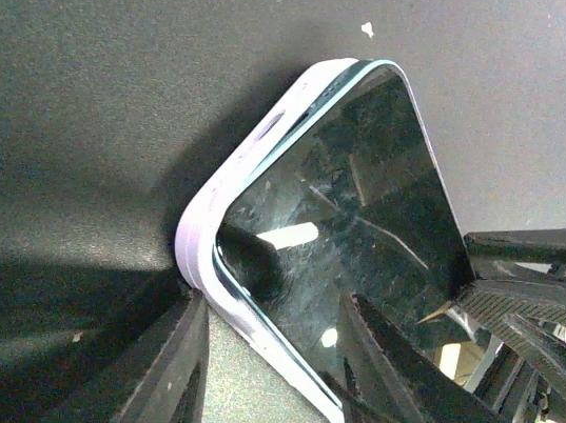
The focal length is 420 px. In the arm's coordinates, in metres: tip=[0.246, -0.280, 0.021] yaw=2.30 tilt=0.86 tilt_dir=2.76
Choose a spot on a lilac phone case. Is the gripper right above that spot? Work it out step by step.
Lilac phone case: at (248, 160)
Spot straight below the gripper: (263, 313)
Offset right in the image: about -0.003 m
Offset up in the image: about 0.037 m
Image right, in the arm's axes = (cos(yaw), sin(yaw)) = (cos(2.30), sin(2.30)) = (-0.666, 0.746)
Image up, in the arm's axes = (-sin(yaw), cos(yaw)) = (-0.746, -0.666)
Move = offset right * image right + offset up * image up = -0.003 * (-0.666, 0.746) + 0.037 * (-0.746, -0.666) = (-0.026, -0.027) m
Target = tip + move = (0.246, -0.280) + (-0.026, -0.027) = (0.220, -0.307) m
Length of the move = sqrt((-0.026)^2 + (-0.027)^2) = 0.037 m
Lined up (within 0.02 m)? 0.037 >= 0.02, so no
